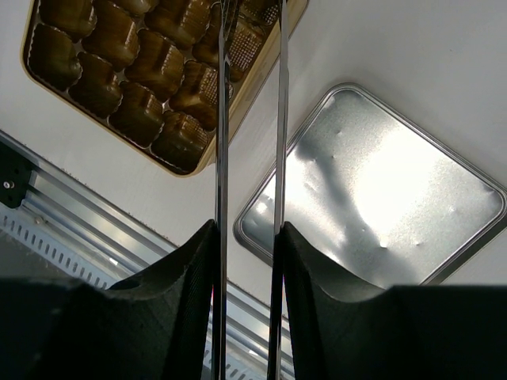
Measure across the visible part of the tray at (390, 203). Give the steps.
Real size ≈ 18.9 cm
Edges: (294, 136), (467, 258)
Size in the image = √((467 - 294)² + (258 - 136)²) = 212 px
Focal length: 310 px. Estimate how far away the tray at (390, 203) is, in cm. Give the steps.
Distance from the camera = focal length · real size / size in the image = 310 · 18.9 / 212 = 27.6 cm
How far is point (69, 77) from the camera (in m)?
0.27
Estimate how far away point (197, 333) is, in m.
0.09
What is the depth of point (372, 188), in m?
0.28
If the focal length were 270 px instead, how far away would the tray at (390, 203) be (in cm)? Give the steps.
Distance from the camera = focal length · real size / size in the image = 270 · 18.9 / 212 = 24.1 cm
